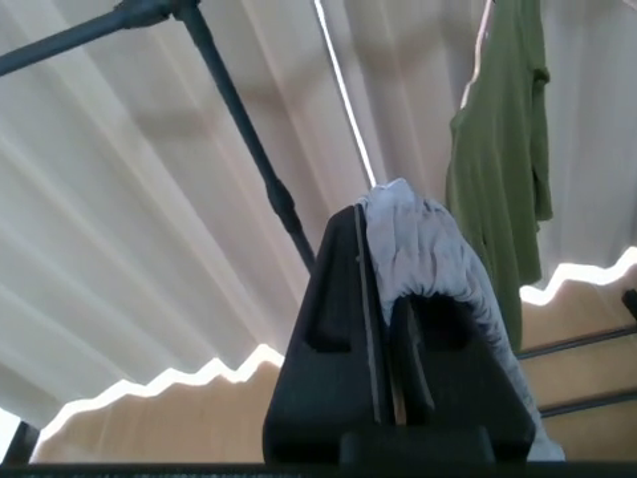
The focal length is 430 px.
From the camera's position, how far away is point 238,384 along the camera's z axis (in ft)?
4.450

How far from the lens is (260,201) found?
0.880 metres

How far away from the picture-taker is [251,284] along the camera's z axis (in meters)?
1.057

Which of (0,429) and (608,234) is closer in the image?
(608,234)

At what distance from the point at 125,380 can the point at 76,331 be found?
279mm

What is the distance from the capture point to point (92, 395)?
1.388 metres

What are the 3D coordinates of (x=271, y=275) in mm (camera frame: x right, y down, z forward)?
(-111, 86, 1043)

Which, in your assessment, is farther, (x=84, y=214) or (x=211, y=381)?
(x=211, y=381)

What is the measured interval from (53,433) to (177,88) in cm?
133.3

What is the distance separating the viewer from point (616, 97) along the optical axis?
775mm

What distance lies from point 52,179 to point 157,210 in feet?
0.608

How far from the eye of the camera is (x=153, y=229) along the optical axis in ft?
2.981

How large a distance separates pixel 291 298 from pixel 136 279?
36.8cm

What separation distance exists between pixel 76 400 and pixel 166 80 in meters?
1.163

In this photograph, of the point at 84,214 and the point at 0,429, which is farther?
the point at 0,429

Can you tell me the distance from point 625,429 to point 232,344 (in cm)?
100.0

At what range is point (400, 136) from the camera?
800 millimetres

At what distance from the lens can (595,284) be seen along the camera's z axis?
118.1 centimetres

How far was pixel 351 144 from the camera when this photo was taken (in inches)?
31.41

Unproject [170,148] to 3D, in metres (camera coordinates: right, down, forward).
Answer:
(-0.262, -0.162, 0.781)

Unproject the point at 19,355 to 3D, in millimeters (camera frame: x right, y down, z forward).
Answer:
(-805, 314, 1198)
